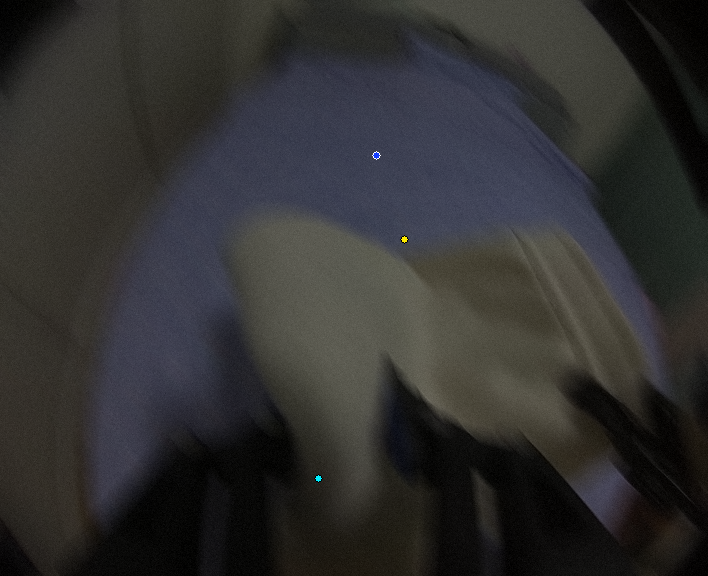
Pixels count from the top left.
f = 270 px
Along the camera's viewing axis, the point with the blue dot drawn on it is 50 centimeters out.
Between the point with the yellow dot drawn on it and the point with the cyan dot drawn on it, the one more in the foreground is the point with the cyan dot drawn on it.
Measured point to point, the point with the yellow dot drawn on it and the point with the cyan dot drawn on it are 36 centimeters apart.
